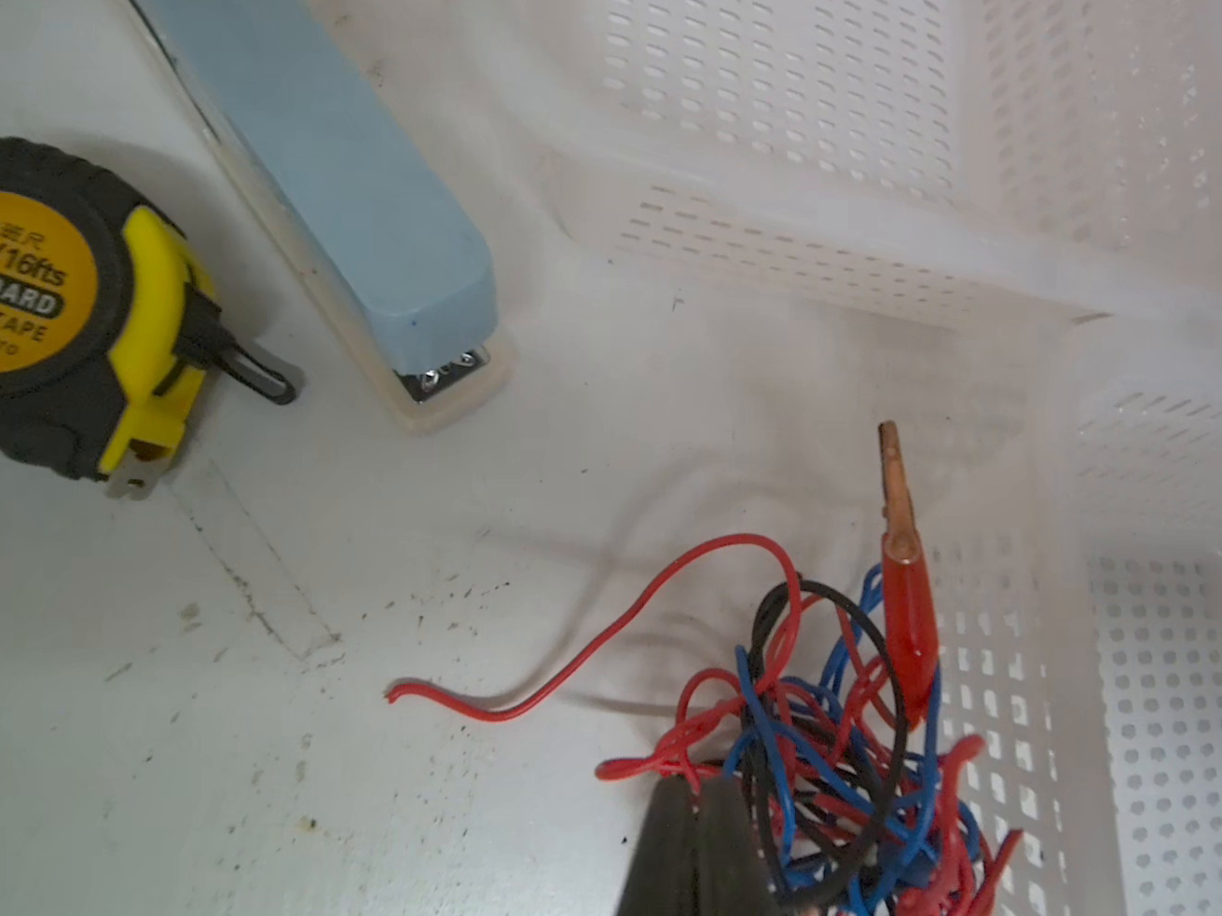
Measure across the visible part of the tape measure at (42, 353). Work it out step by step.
Actual span ≈ 6.7 cm
Endpoints: (7, 454), (107, 171)
Span in the image = √((107 - 7)² + (454 - 171)²) = 300 px
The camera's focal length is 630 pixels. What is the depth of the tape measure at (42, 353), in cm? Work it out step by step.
Distance from the camera = focal length × actual span / span in the image = 630 × 6.7 / 300 = 14.1 cm
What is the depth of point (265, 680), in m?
0.17
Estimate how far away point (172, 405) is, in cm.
16.6
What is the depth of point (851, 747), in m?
0.18
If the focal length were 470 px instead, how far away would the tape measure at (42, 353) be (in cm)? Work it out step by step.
Distance from the camera = focal length × actual span / span in the image = 470 × 6.7 / 300 = 10.5 cm
